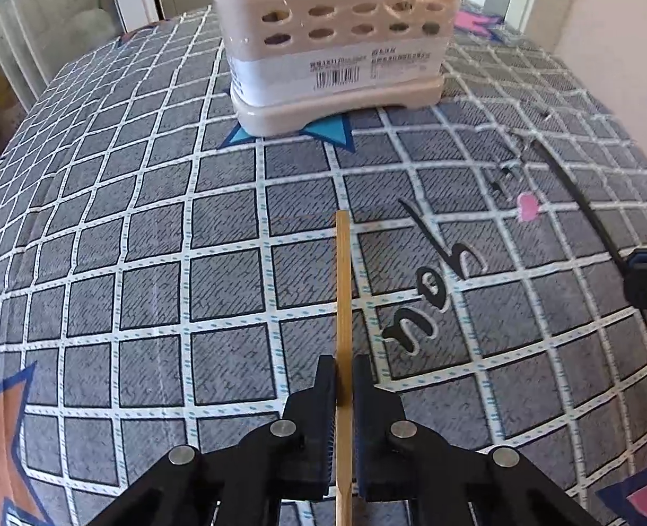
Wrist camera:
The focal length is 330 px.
Of the point at (447,7) and the point at (86,155), the one farther from the camera is the point at (86,155).
Weighing the point at (494,54) against the point at (115,274) for camera distance, the nearer is the point at (115,274).
Relative to the camera, the point at (513,227) sits at a depth of 163 millimetres.
The depth of the point at (552,119) is 220 millimetres.
The camera is separated from the point at (347,93) by 193 millimetres.
